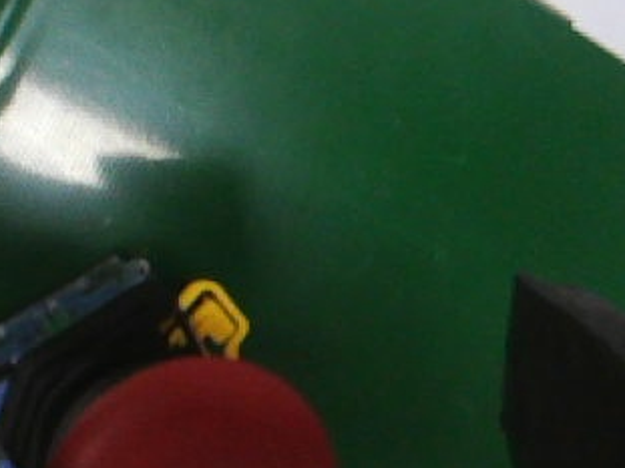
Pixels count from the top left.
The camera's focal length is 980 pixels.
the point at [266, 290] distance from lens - 19.7 cm
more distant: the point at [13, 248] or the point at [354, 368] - the point at [354, 368]
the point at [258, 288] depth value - 19.6 cm
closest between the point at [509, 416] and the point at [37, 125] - the point at [509, 416]
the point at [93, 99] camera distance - 17.9 cm
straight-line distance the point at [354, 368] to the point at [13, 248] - 7.3 cm
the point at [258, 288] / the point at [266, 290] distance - 0.2 cm
